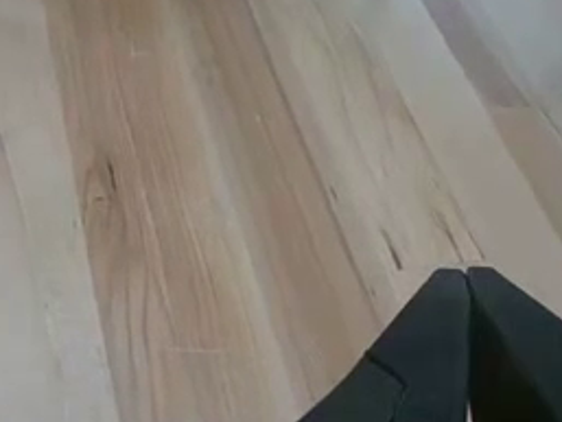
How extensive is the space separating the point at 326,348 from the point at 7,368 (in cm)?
7.9

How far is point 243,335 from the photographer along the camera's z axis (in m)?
0.20

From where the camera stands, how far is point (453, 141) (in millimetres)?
281

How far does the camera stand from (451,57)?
320mm

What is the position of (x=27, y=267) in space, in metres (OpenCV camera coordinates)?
(-0.061, 0.014, 0.186)

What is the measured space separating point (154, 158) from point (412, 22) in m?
0.16

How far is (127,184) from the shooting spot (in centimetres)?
21.2

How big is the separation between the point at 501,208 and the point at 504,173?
2.1 cm

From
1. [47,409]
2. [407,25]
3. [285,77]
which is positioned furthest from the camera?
[407,25]

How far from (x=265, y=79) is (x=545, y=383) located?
0.21 m

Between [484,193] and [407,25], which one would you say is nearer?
[484,193]

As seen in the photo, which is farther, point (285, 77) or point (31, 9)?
point (285, 77)

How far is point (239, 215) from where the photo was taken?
21.9 cm

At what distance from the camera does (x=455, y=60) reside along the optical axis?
0.32 metres

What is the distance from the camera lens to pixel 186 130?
0.23m

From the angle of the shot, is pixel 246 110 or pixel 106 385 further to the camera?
pixel 246 110

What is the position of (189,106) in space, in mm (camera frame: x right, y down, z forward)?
(-29, -35, 240)

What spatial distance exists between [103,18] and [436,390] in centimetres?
21.5

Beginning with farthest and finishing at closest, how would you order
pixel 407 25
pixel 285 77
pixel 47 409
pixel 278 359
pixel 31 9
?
1. pixel 407 25
2. pixel 285 77
3. pixel 31 9
4. pixel 278 359
5. pixel 47 409

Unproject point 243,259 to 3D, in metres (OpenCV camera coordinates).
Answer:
(-0.010, 0.014, 0.210)

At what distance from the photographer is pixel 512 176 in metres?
0.28

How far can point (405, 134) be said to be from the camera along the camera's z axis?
0.892 ft

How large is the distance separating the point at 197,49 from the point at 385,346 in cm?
19.8
